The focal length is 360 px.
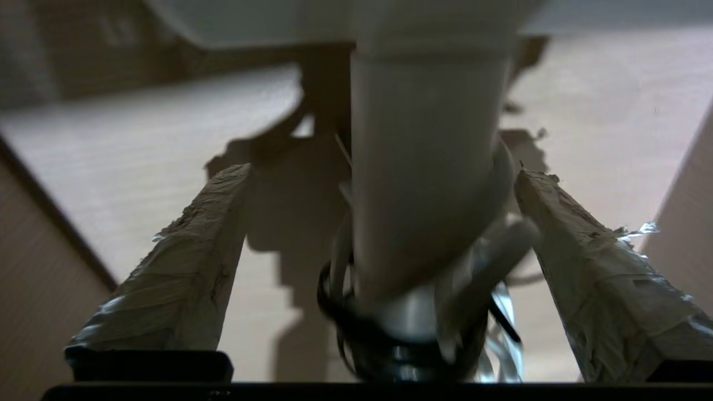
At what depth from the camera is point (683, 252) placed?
0.294 meters

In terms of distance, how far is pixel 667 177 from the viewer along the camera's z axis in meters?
0.288

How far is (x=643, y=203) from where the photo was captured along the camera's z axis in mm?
306

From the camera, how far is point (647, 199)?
0.992 feet

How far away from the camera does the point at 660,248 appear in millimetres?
314

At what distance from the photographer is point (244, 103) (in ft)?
0.668
